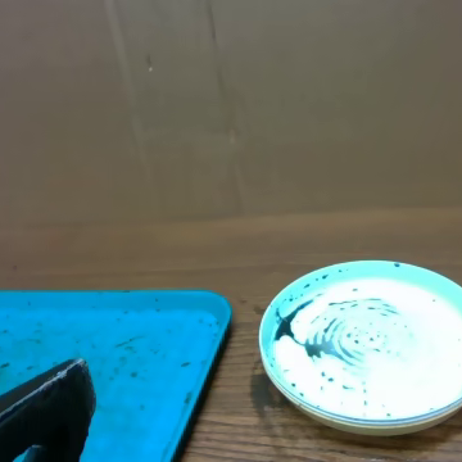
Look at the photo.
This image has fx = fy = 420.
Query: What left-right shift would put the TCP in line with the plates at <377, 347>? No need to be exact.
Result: Something like 7 centimetres right.
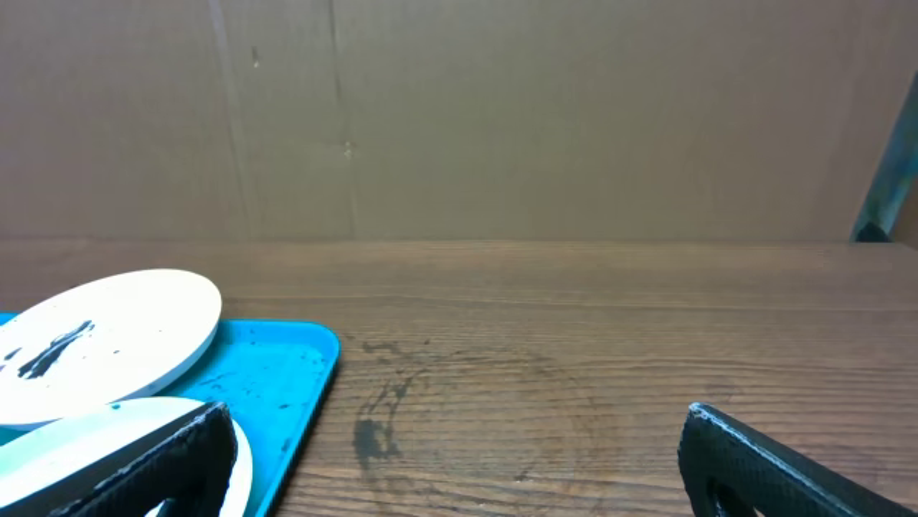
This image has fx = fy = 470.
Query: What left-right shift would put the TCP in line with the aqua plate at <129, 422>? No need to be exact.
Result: Something like 22 centimetres left.
